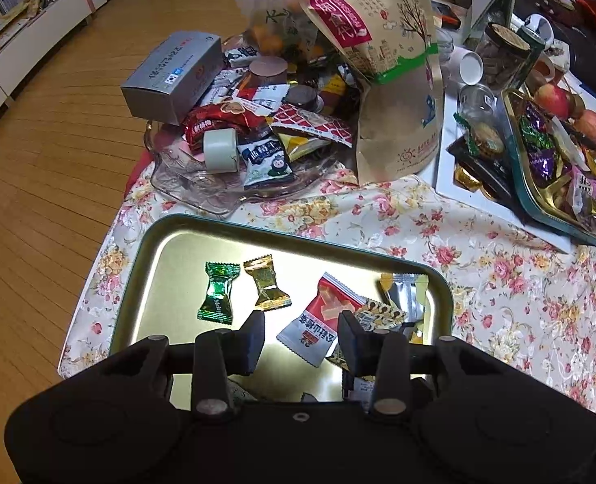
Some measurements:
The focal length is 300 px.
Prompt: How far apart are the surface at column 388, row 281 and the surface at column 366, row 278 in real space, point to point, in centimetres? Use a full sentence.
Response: The distance from the surface at column 388, row 281 to the surface at column 366, row 278 is 2.3 centimetres.

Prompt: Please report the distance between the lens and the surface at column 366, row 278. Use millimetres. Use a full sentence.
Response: Seen from the camera, the surface at column 366, row 278 lies at a depth of 281 millimetres.

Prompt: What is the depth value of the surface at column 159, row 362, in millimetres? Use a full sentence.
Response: The camera sees the surface at column 159, row 362 at a depth of 76 millimetres.

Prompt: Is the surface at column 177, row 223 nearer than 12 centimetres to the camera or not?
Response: Nope.

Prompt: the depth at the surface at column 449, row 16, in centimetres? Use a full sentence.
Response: Relative to the camera, the surface at column 449, row 16 sits at a depth of 41.0 centimetres.

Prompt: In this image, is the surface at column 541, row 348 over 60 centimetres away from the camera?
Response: Nope.

